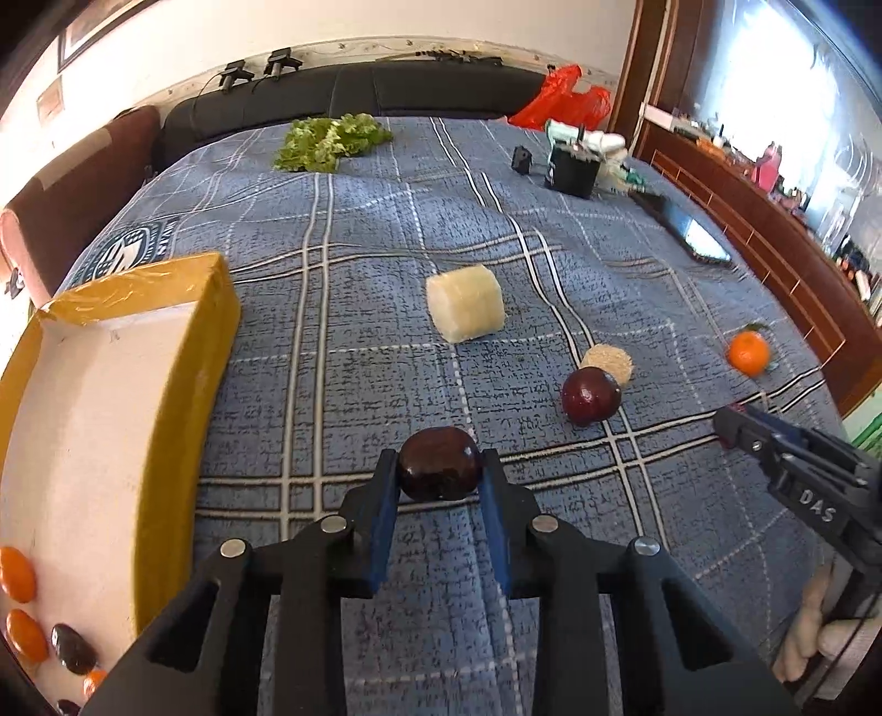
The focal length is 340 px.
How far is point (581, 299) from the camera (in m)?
0.212
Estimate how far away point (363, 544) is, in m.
0.074
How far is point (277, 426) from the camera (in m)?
0.144
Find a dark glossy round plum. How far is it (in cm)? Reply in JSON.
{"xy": [440, 464], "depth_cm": 10.8}
